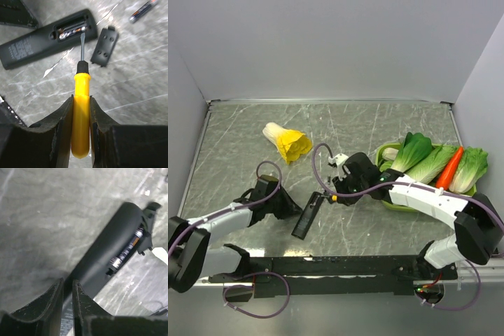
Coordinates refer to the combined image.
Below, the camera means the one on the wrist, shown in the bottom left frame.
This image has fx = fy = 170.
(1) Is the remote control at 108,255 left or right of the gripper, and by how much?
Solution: right 3.7 centimeters
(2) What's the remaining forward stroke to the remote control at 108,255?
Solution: approx. 2.5 centimeters
